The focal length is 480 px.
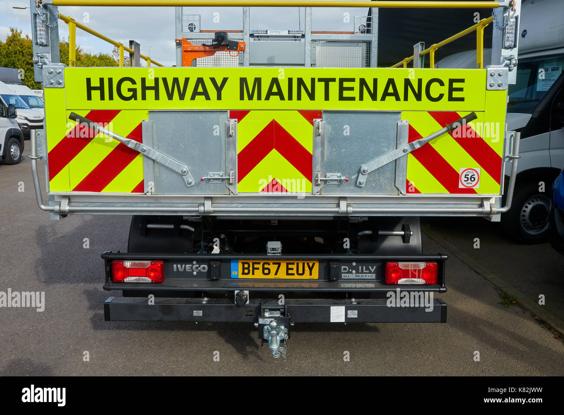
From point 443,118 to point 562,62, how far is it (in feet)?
14.4

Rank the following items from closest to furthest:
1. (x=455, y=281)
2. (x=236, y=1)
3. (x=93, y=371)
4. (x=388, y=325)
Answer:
1. (x=236, y=1)
2. (x=93, y=371)
3. (x=388, y=325)
4. (x=455, y=281)

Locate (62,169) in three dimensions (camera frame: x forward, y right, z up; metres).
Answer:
(2.99, -1.36, 0.24)

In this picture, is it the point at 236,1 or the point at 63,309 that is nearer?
the point at 236,1

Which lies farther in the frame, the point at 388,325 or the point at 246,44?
the point at 246,44

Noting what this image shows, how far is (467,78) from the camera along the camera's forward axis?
2.92 meters

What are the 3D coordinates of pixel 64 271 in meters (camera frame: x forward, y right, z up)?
(5.50, -2.47, -0.73)

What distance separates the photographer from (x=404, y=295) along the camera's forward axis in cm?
329

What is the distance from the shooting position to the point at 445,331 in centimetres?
409

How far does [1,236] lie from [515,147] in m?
6.84

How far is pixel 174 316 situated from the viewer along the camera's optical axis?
3.31 metres

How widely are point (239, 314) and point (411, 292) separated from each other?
1.17 meters

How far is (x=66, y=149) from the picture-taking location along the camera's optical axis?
298cm

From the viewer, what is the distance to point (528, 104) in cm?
643

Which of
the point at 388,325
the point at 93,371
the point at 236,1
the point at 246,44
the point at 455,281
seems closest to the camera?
the point at 236,1

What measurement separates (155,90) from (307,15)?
205 inches

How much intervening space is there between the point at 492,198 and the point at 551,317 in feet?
6.49

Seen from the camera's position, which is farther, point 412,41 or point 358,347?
point 412,41

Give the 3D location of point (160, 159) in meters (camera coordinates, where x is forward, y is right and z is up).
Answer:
(2.96, -0.74, 0.29)

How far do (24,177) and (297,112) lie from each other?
11.7m

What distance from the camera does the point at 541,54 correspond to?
256 inches

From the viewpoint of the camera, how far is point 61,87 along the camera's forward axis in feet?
9.57

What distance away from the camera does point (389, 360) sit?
3.60 meters
